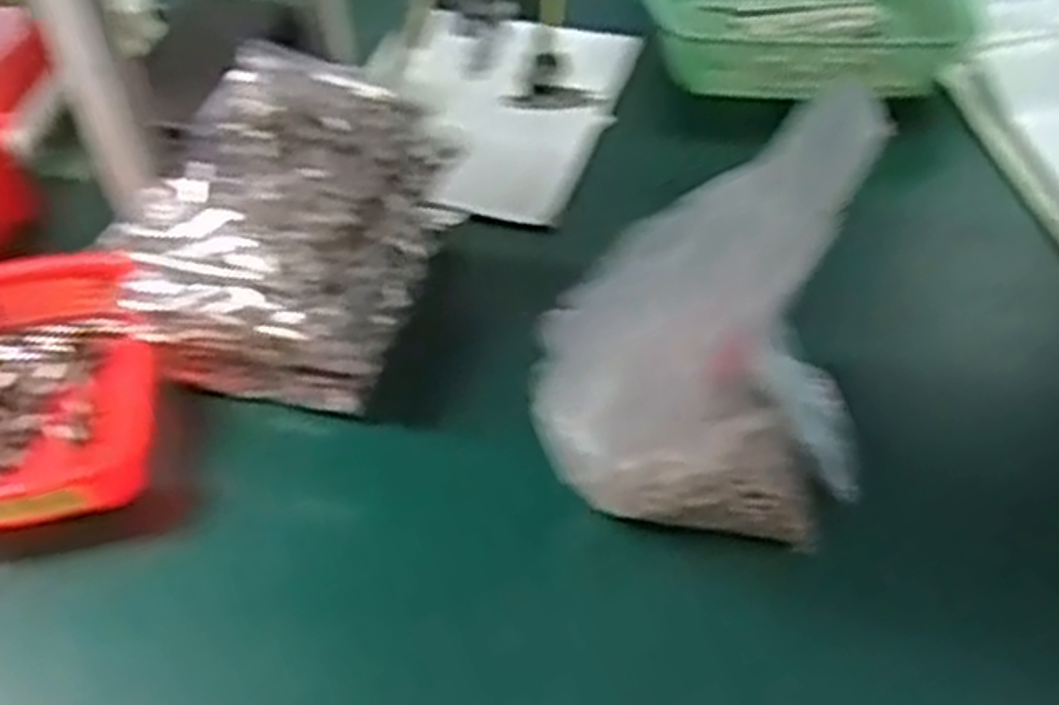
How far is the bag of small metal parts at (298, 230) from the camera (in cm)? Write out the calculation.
Endpoints: (356, 69), (204, 390)
Real size ≈ 25.5 cm
Apparent size = √((356 − 204)² + (390 − 69)²) = 355 px
Focal length ≈ 1180 px
Depth = focal length × real size / apparent size = 1180 × 25.5 / 355 = 84.8 cm
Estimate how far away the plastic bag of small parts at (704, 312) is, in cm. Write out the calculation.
Endpoints: (801, 105), (801, 548)
Real size ≈ 26.4 cm
Apparent size = 548 − 105 = 443 px
Depth = focal length × real size / apparent size = 1180 × 26.4 / 443 = 70.3 cm
